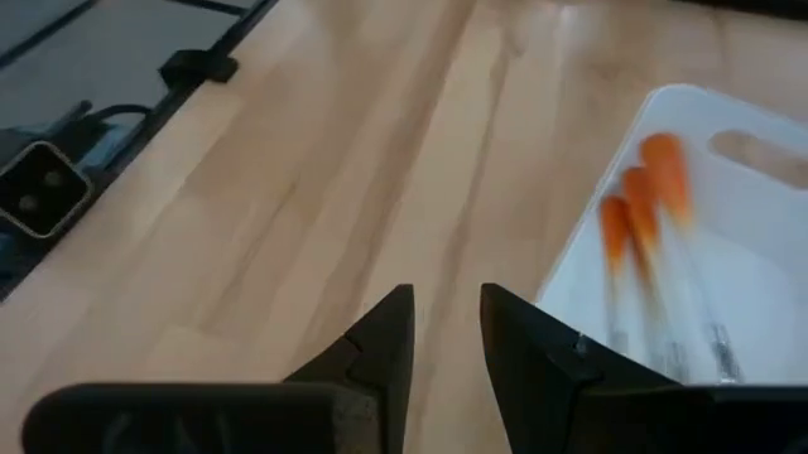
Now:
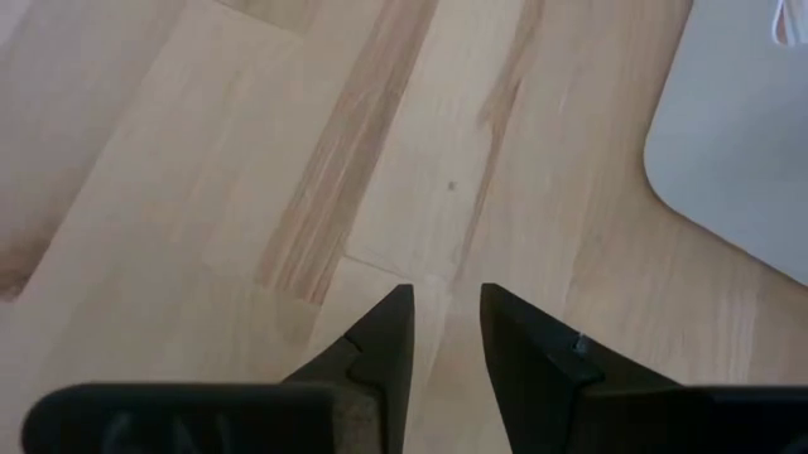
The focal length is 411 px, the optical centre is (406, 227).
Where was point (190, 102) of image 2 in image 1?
hidden
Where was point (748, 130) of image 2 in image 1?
hidden
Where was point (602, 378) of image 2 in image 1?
on the gripper
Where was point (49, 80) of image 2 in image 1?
hidden
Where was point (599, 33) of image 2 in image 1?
hidden
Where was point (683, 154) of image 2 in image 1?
hidden
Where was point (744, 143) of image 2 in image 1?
hidden
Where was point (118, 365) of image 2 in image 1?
out of view
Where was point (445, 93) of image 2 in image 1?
hidden
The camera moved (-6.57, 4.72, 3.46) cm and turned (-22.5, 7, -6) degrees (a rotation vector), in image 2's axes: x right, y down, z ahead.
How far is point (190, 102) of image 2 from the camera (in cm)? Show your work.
Same point in image 1: hidden, so can't triangulate
Depth ≈ 15.3 cm
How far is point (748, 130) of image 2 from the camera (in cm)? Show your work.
Same point in image 1: hidden, so can't triangulate
Depth ≈ 19.3 cm
